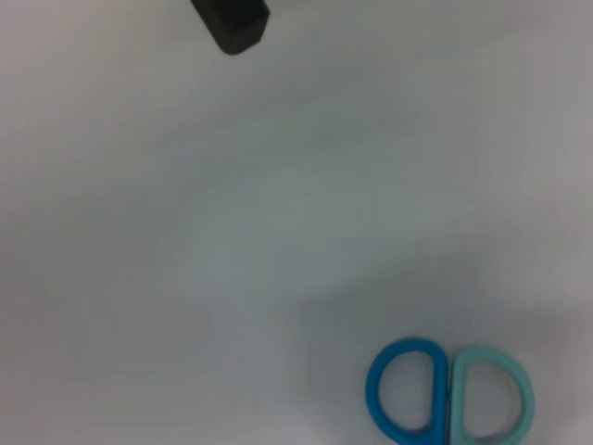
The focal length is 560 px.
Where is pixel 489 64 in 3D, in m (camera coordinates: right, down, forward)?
(0.065, -0.055, 0.196)

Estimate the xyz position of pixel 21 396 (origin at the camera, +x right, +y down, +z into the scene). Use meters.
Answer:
(-0.100, 0.061, 0.202)

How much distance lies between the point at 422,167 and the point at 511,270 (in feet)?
0.149

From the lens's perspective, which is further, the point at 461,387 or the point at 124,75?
the point at 124,75

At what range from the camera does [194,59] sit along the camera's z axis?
0.209 meters

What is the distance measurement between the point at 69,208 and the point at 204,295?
0.199ft

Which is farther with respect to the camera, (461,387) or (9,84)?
(9,84)

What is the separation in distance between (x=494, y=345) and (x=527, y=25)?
0.110m

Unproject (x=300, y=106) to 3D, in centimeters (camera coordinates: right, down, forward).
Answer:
(-0.1, -4.3, 20.2)

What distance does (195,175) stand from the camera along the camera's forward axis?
0.670 ft

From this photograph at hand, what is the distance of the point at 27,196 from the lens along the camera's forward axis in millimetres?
211

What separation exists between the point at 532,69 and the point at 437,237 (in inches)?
2.61

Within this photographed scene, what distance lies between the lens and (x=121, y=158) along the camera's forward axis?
8.20 inches

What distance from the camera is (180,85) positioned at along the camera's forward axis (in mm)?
209

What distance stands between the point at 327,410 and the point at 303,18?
0.456ft

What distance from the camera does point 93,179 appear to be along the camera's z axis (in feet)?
0.684

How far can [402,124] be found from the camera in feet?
0.647

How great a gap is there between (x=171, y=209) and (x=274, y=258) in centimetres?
4.2

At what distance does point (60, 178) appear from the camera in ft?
0.689

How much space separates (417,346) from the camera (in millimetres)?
187
